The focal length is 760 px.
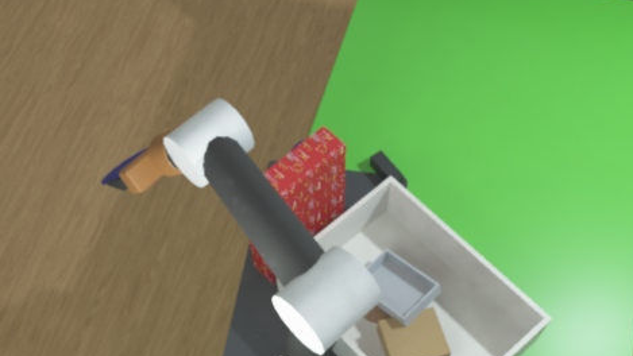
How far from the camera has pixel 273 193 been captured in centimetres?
95.8

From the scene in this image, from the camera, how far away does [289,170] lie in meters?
1.319

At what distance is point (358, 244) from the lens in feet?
5.167

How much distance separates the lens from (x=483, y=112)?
1.747 m

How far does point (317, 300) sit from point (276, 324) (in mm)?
676

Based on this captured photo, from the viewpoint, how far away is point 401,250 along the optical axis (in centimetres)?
156.7

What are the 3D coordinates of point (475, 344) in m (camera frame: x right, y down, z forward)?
(0.302, 0.317, 1.461)

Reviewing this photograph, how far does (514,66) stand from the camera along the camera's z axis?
5.947ft

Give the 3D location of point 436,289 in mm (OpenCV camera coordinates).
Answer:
(224, 208, 1438)

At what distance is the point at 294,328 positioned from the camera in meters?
0.885

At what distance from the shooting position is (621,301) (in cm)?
150.9

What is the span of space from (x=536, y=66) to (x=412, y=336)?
2.455 feet

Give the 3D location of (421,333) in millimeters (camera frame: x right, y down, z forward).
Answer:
(195, 289, 1418)

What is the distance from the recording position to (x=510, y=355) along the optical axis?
1.330 meters
